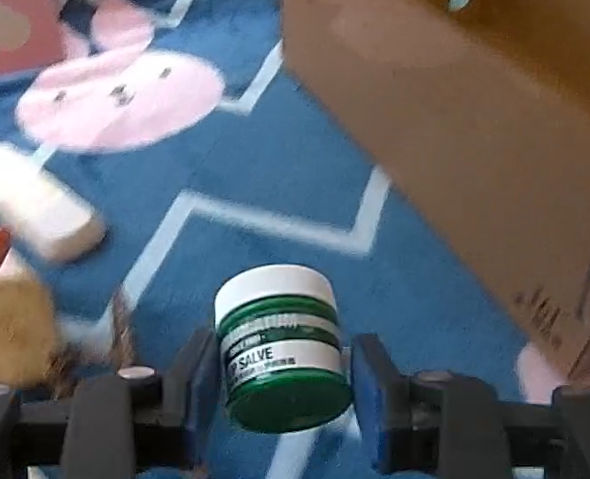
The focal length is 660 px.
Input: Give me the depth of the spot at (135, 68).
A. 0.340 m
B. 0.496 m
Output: B. 0.496 m
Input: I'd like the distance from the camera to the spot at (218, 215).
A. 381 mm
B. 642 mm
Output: A. 381 mm
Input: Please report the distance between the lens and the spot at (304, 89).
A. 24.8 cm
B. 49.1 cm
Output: B. 49.1 cm
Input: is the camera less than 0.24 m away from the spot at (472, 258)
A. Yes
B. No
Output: B. No
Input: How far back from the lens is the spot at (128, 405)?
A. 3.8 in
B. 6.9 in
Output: A. 3.8 in
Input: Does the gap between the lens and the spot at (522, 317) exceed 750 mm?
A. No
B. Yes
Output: A. No
